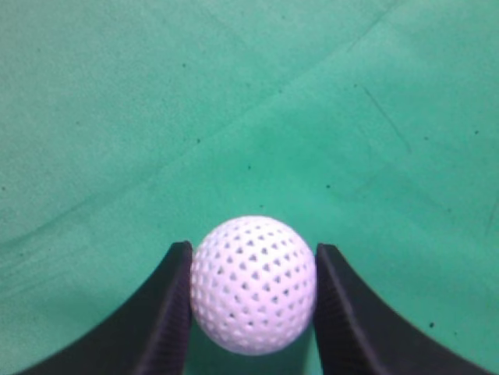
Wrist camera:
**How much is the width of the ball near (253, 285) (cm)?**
3.4

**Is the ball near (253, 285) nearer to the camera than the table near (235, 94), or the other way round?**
ball

